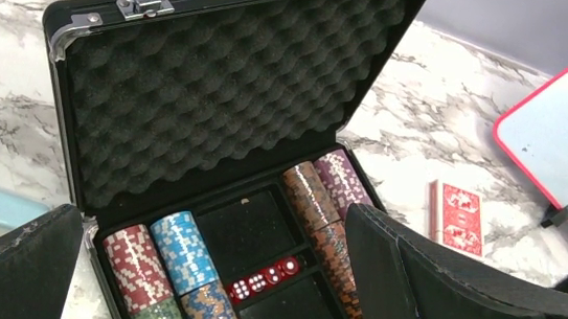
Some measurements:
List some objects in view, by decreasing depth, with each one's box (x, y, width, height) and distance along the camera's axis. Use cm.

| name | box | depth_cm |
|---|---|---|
| red playing card deck | [430, 180, 54, 78] | 53.6 |
| poker chip | [314, 150, 58, 70] | 47.8 |
| poker chip | [282, 162, 58, 70] | 45.2 |
| poker chip | [151, 211, 68, 85] | 39.6 |
| poker chip | [103, 225, 69, 89] | 37.1 |

